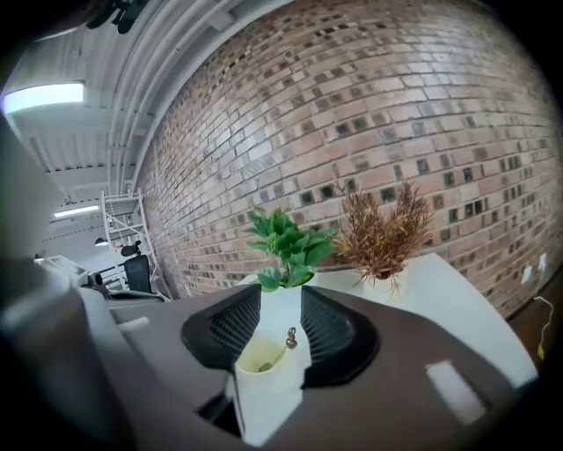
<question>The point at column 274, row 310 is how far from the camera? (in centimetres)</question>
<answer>Approximately 35.3 cm.</answer>
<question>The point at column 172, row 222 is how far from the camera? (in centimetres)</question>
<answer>Approximately 98.7 cm.</answer>
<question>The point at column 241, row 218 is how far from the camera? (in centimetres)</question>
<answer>Approximately 61.3 cm.</answer>
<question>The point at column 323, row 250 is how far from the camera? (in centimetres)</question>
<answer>Approximately 33.2 cm.</answer>
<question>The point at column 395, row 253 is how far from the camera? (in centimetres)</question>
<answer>Approximately 20.2 cm.</answer>
